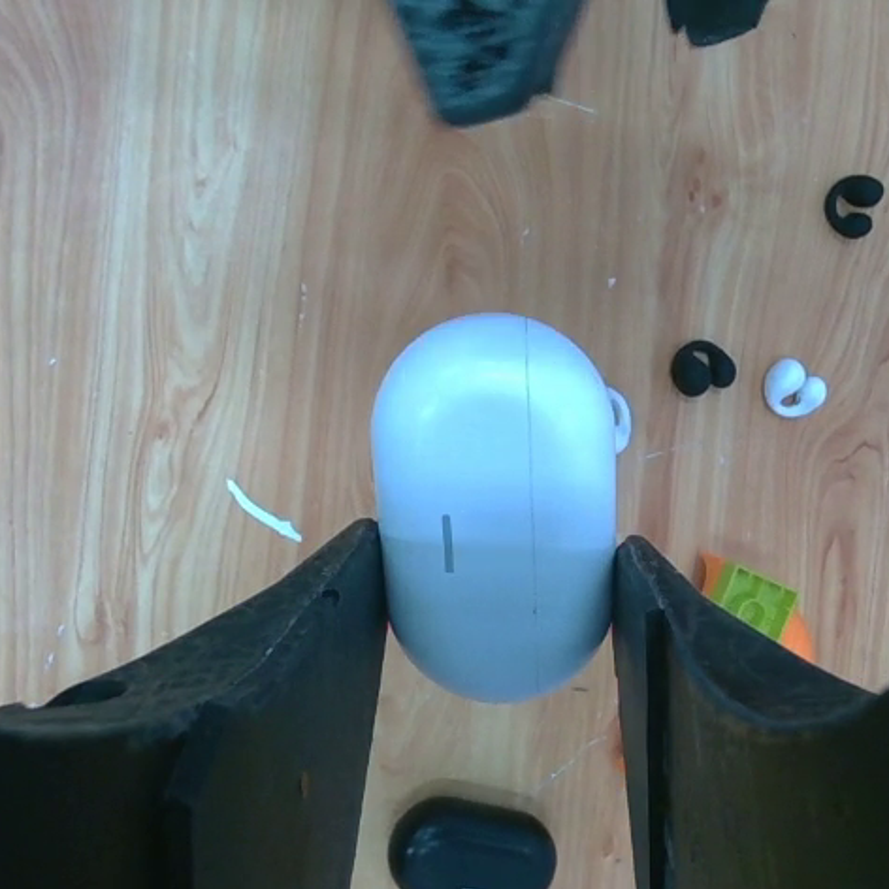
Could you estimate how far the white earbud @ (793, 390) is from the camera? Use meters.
0.342 meters, roughly.
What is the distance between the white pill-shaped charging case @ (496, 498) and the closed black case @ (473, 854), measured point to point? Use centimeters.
About 23.3 centimeters, straight-line.
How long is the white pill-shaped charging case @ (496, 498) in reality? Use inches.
2.5 inches end to end.
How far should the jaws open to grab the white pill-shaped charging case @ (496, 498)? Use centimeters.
Probably around 3.7 centimeters.
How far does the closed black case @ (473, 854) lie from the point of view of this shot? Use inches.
Maybe 11.9 inches.
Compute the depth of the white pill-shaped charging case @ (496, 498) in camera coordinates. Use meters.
I'd estimate 0.122 meters.
